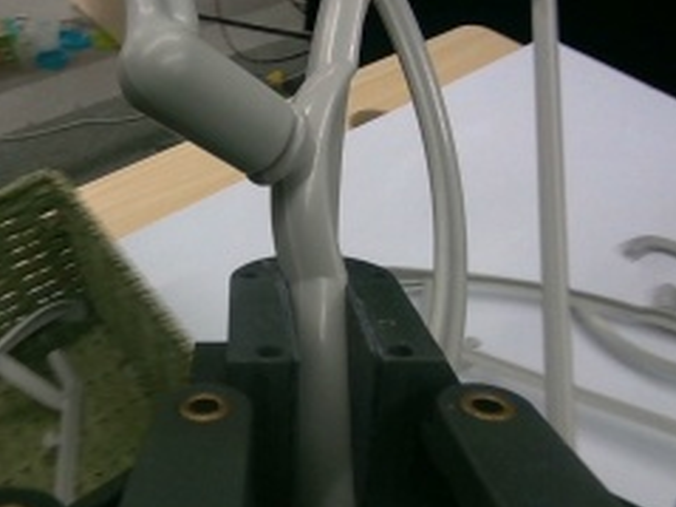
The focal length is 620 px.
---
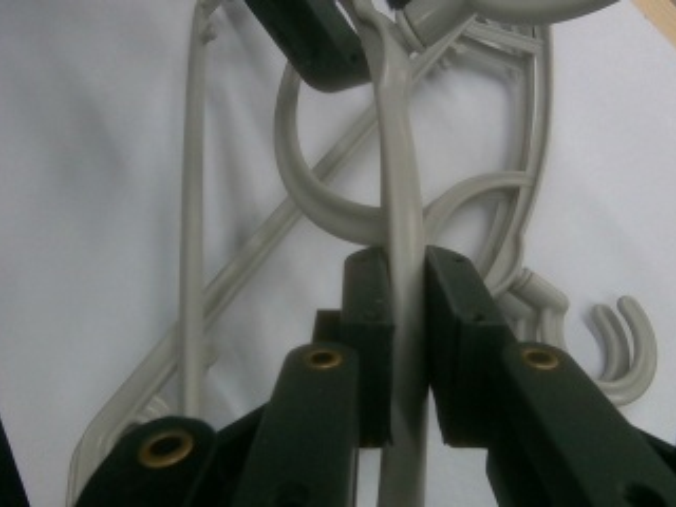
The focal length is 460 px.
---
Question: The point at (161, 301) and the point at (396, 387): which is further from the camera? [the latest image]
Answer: The point at (161, 301).

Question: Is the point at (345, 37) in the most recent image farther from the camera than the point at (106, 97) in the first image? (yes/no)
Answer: No.

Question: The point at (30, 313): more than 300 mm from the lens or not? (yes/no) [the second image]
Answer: No.

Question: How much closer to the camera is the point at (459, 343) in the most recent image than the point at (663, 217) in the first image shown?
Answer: 462 mm.

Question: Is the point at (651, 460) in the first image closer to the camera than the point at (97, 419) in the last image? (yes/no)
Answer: No.

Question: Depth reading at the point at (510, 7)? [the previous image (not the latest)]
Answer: 1381 mm.

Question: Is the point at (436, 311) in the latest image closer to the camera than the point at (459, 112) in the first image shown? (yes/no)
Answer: Yes.

